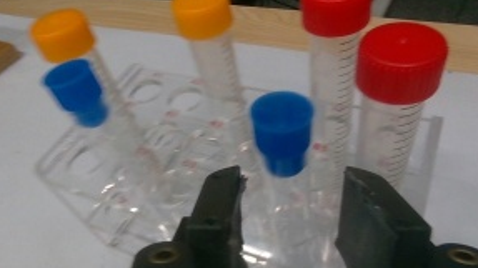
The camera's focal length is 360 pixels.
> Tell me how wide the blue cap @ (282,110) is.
1.4 cm
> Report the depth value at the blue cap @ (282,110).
8.9 cm
